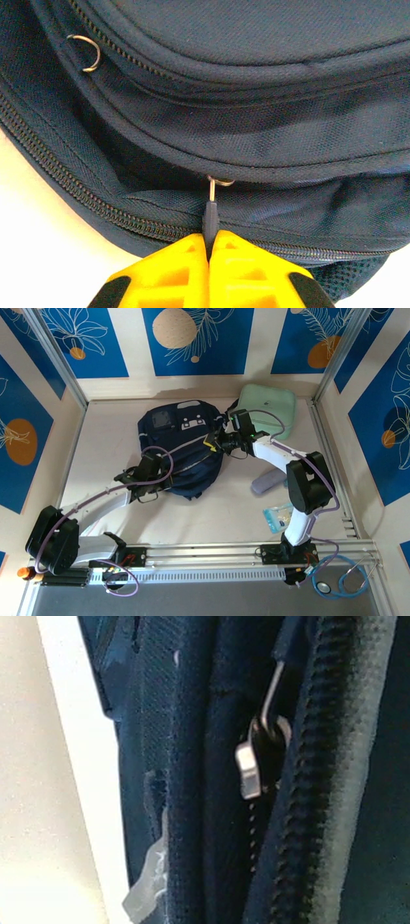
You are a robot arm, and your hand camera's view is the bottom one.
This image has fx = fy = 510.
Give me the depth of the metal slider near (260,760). 6.9 cm.
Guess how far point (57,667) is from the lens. 63.6 cm.
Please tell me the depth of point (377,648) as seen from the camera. 6.2 cm.
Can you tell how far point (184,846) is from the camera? 7.1 cm.
